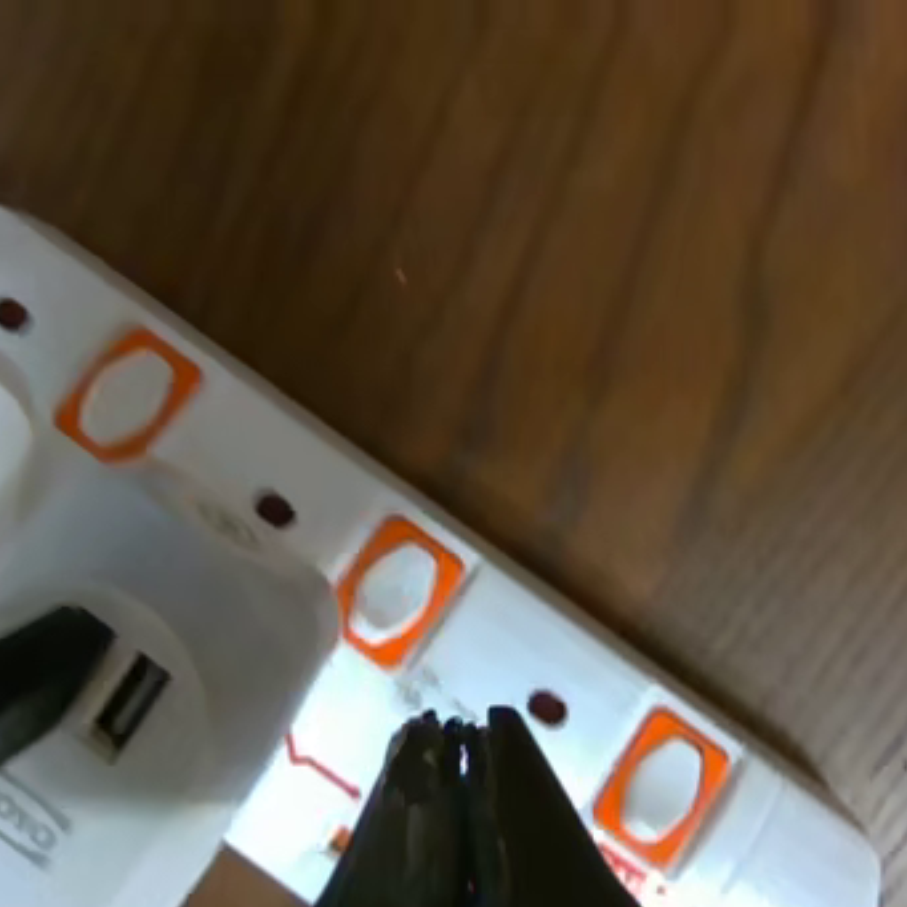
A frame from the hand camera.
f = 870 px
Query: width check, the orange switch @ 666,783 vs 0.03 m: is it wider
Return JSON.
Result: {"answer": false}
Query: The white adapter @ 121,482 to the orange switch @ 666,783, how far? Use m. Return JSON.
Result: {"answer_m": 0.10}
Query: Which object has the greater depth, the white adapter @ 121,482 or the orange switch @ 666,783? Return JSON.
Result: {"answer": "orange switch"}
